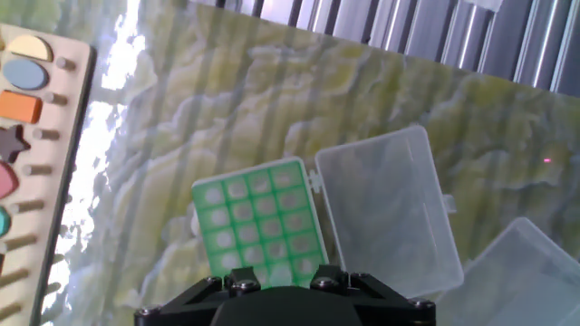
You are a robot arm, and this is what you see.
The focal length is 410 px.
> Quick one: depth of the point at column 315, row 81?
Approximately 17.2 in.
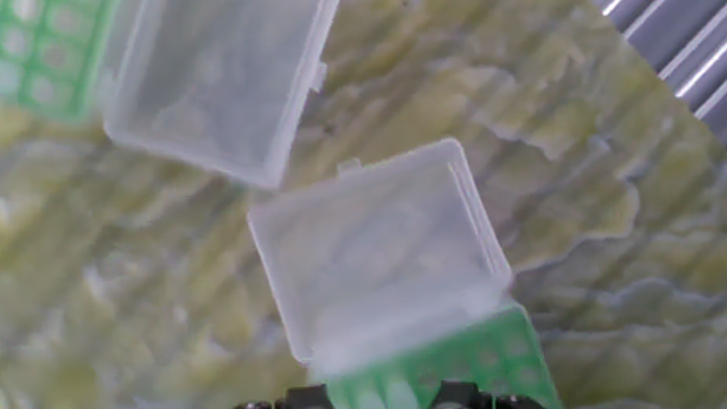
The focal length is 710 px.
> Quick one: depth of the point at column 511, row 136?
Approximately 18.9 in.
